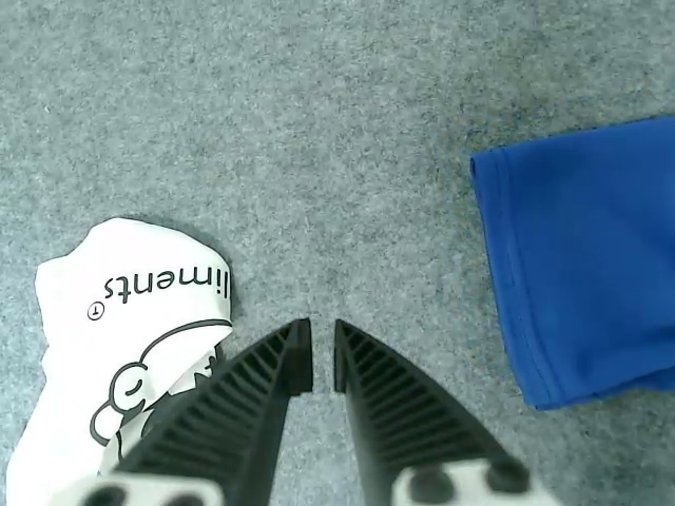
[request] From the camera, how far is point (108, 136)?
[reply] 34.1 centimetres
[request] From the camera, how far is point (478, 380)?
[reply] 28.0 centimetres
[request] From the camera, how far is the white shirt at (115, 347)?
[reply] 27.8 centimetres
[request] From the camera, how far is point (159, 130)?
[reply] 33.3 centimetres
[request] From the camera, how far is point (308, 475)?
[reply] 29.6 centimetres
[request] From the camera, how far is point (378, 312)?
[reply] 29.4 centimetres
